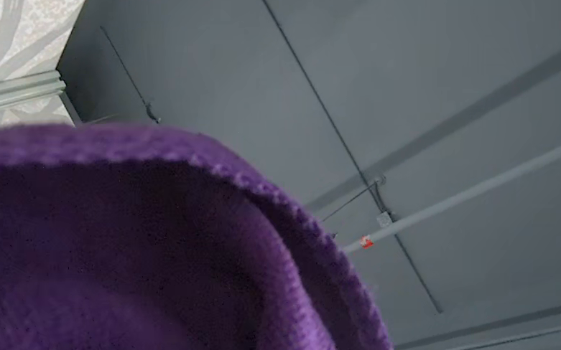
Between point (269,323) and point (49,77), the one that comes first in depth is point (269,323).
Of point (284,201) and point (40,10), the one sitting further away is point (40,10).
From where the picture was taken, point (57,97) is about 86.7 centimetres away.
